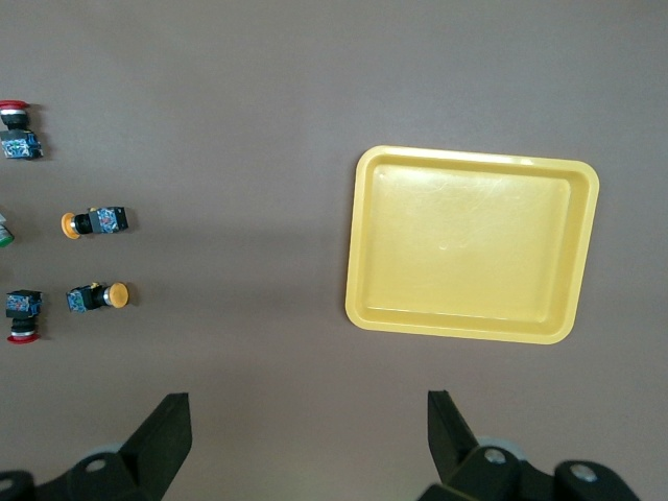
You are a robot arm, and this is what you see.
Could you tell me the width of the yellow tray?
Roughly 13.0 inches.
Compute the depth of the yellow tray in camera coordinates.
Roughly 23.4 inches.
